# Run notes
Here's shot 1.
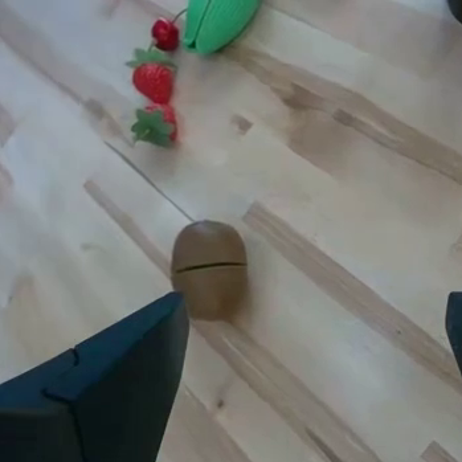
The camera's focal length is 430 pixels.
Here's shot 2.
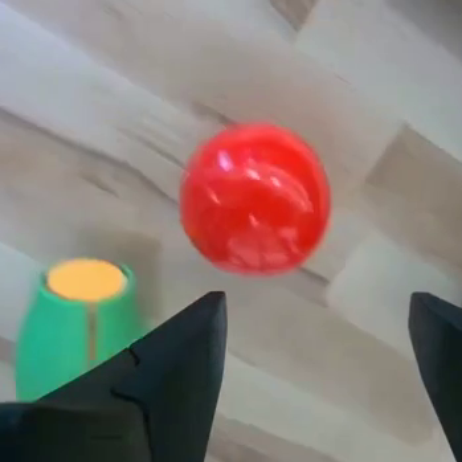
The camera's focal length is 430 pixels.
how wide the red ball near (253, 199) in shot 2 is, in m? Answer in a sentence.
The real-world width of the red ball near (253, 199) in shot 2 is close to 0.052 meters.
